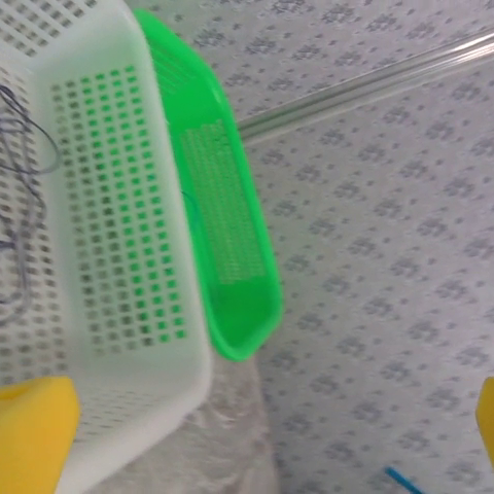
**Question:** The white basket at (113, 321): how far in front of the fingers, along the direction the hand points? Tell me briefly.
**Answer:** 203 millimetres more.

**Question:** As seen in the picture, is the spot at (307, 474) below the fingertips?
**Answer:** Yes.

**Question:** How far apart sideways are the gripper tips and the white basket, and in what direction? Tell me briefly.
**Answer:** 133 millimetres to the left or so.

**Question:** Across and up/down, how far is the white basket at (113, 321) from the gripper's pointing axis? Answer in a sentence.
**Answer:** Move the gripper 133 millimetres to the left and 126 millimetres down.

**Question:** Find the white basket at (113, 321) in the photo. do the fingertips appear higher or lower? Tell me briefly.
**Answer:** The fingertips are lower in the photo.

